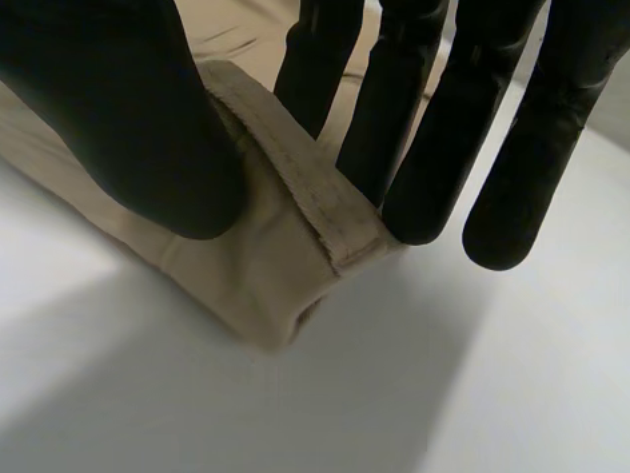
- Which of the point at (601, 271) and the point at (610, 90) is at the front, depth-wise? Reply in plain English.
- Should be the point at (601, 271).
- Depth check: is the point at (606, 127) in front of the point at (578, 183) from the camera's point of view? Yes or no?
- No
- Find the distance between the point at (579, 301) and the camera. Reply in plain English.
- About 22 centimeters.
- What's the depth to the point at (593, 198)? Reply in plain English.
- 35 centimeters, roughly.
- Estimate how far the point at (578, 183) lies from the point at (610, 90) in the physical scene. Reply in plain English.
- It's about 25 centimeters.
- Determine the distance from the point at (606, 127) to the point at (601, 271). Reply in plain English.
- The distance is about 37 centimeters.
